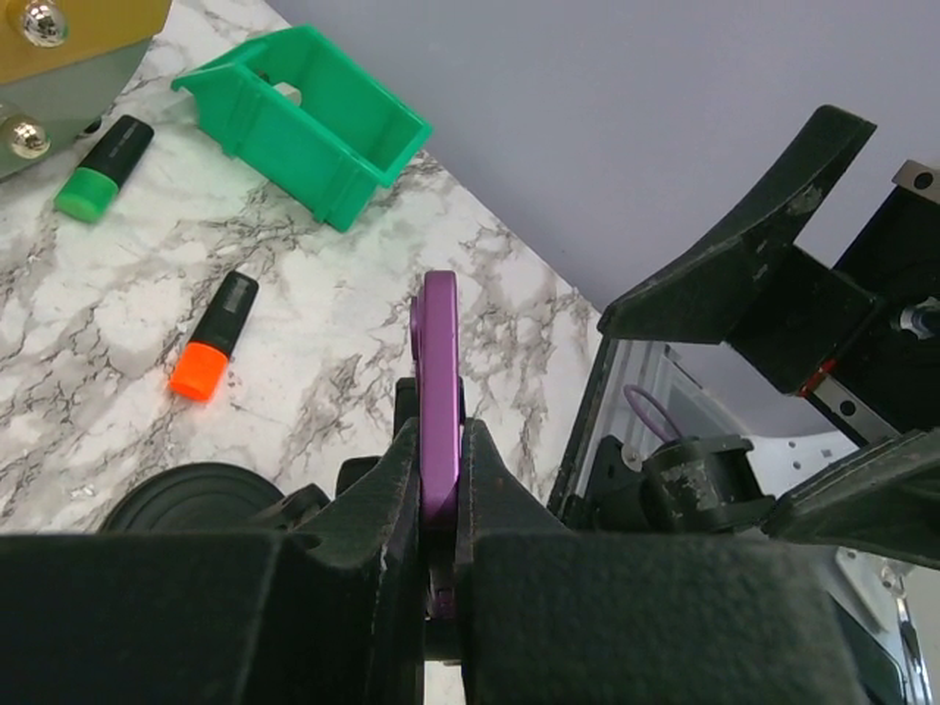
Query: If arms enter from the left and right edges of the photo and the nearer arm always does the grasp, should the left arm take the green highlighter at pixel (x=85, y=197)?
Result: Yes.
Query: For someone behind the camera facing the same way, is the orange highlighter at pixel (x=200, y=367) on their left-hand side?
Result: Yes.
